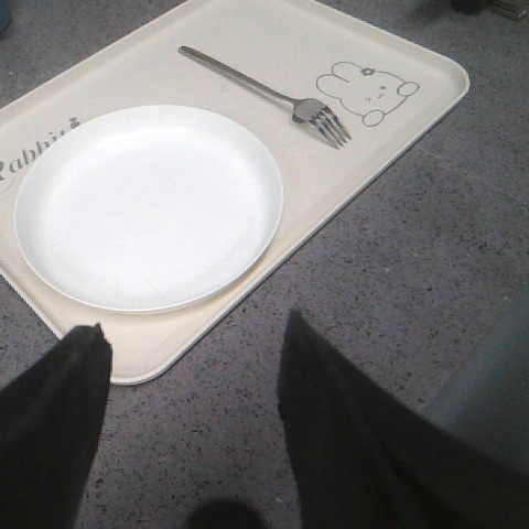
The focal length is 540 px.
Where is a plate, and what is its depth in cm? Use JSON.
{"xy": [148, 203], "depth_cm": 38.8}
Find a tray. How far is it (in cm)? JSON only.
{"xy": [205, 33], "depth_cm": 51.4}
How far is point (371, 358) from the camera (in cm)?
31.3
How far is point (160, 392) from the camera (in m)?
0.31
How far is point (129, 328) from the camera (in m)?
0.33
